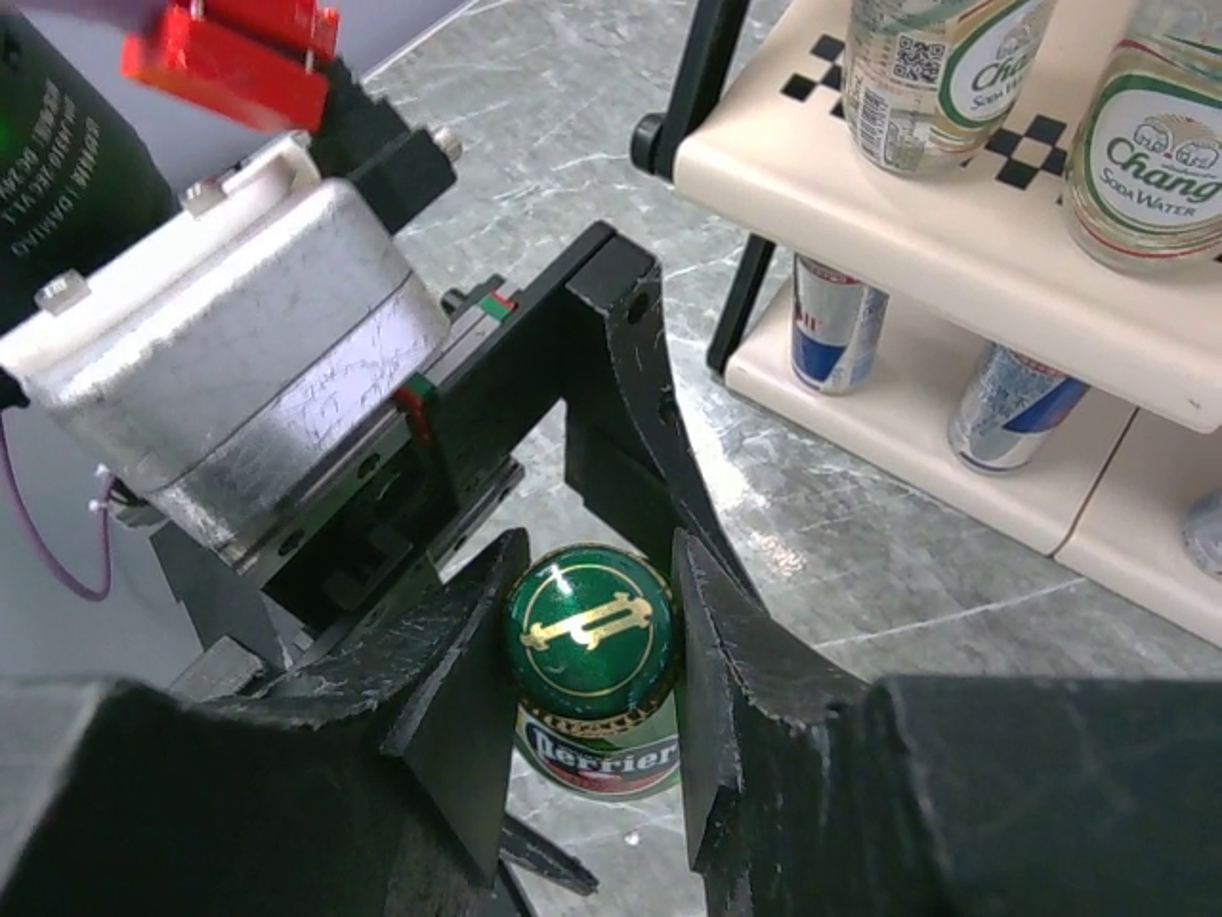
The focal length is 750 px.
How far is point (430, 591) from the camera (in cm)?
19.6
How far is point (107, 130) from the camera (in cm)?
14.2
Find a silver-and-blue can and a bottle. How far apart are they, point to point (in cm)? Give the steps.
Silver-and-blue can: at (837, 310), depth ~ 39.3 cm
Bottle: at (1142, 176), depth ~ 22.8 cm
Difference in the image plane ~ 4.9 cm
Depth difference = 39.3 - 22.8 = 16.5 cm
Total distance = sqrt(difference in the image plane**2 + depth difference**2) = sqrt(4.9**2 + 16.5**2) = 17.2 cm
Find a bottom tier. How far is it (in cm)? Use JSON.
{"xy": [1127, 545], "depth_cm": 42.0}
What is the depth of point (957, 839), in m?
0.030
